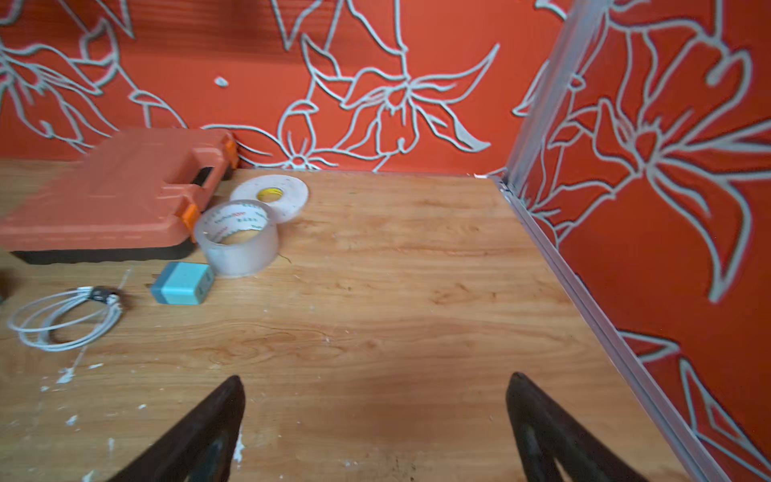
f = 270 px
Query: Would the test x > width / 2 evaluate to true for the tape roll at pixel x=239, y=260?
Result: No
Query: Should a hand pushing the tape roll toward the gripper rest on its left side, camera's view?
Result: Yes
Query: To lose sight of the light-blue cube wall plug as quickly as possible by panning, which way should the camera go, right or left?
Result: Right
